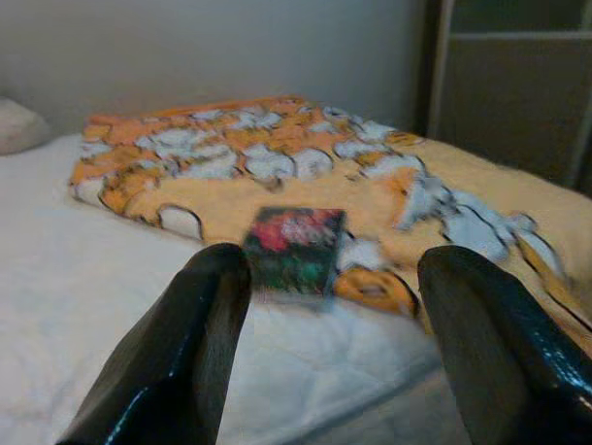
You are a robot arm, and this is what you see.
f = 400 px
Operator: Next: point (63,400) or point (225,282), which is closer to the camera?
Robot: Point (225,282).
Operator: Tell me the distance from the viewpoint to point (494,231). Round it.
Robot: 20in.
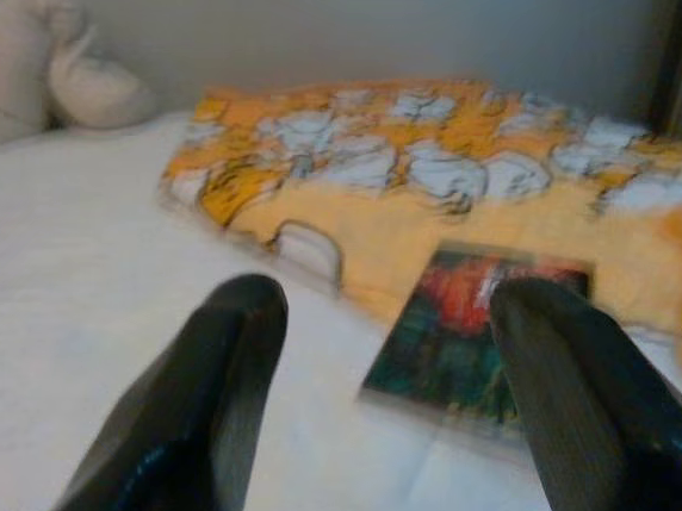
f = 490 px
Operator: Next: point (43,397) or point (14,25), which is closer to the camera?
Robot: Point (43,397).
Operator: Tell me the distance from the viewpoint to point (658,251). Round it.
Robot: 17in.
